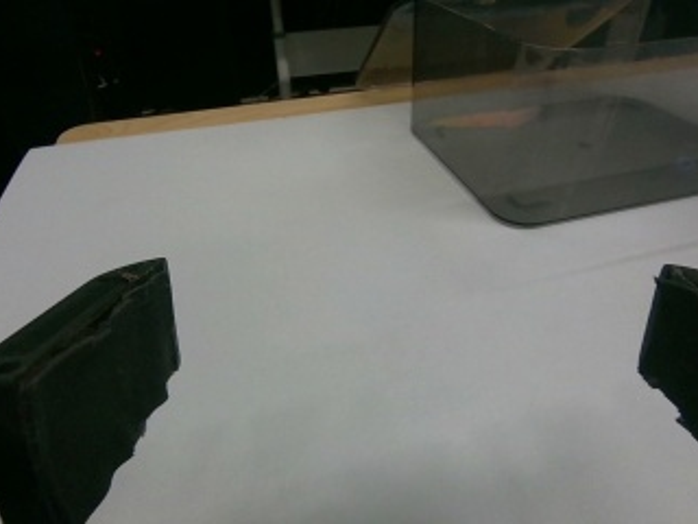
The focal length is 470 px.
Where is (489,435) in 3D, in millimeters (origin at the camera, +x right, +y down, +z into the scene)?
(51, 63, 169)

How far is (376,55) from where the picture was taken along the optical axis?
41.8 centimetres

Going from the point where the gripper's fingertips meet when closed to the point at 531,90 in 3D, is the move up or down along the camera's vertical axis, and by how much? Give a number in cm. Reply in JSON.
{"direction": "up", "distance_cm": 8.9}

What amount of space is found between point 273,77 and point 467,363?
5.264ft

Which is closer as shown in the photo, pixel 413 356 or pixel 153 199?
pixel 413 356

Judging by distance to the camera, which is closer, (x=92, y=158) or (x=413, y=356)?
(x=413, y=356)

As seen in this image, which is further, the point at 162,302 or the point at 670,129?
the point at 670,129

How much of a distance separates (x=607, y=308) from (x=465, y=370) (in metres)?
0.080

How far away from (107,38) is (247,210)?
1575mm

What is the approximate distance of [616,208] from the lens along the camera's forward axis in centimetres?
27.5

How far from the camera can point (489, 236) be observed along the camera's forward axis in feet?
0.859

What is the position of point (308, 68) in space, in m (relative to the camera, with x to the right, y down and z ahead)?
(-0.138, -0.668, 1.633)

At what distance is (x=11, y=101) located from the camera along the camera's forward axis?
3.955 ft

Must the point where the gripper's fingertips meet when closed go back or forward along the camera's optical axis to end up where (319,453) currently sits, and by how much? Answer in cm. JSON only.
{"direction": "forward", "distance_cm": 5.3}

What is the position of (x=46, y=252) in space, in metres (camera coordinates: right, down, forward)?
(-0.166, -0.005, 0.263)

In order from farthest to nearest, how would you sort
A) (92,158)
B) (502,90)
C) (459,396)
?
1. (92,158)
2. (502,90)
3. (459,396)

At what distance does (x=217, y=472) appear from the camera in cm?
16.1

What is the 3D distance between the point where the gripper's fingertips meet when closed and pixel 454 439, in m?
0.083

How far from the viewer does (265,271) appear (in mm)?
244

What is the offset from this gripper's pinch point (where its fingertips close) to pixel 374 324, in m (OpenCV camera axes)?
(-0.002, 0.021, 0.101)

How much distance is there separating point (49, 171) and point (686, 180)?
420mm

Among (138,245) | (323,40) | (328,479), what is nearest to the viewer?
(328,479)

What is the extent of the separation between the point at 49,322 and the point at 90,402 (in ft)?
0.043

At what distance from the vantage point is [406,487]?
15.5 centimetres

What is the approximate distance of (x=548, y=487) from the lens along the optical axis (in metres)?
0.153

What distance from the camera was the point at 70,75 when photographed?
1.214 m

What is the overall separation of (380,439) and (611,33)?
0.402m
